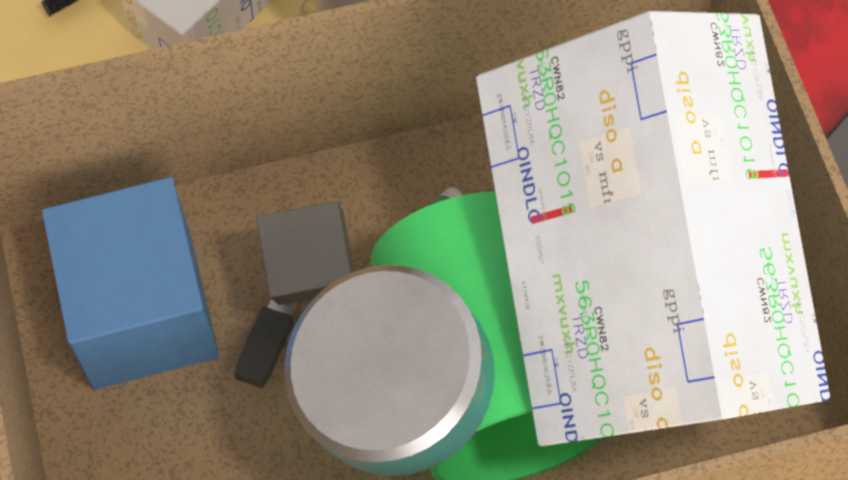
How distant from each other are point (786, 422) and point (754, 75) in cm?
21.3

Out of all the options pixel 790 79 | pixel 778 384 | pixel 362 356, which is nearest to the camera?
pixel 778 384

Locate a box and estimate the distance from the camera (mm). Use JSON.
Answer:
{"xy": [651, 228], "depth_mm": 744}

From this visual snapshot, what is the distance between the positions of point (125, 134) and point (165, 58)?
2.46 inches

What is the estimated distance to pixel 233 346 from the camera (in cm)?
93.4

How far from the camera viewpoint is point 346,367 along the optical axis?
2.613 feet

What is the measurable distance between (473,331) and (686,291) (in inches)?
3.97

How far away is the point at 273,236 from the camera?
0.884m

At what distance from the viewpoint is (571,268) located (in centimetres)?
77.8

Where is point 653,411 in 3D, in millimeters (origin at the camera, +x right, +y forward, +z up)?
(90, 749, -67)

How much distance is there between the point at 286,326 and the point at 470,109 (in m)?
0.153

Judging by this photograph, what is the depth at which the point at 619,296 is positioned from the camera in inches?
29.87

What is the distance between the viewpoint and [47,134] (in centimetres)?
90.4

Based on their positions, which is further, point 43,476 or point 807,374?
point 43,476

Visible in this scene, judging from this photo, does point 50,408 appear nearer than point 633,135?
No

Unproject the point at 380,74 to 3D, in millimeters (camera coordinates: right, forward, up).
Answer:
(-21, 935, 81)

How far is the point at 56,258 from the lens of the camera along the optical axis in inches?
35.12

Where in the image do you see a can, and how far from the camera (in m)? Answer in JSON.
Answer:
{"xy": [389, 370], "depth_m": 0.791}

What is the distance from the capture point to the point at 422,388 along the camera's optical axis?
78.5 centimetres
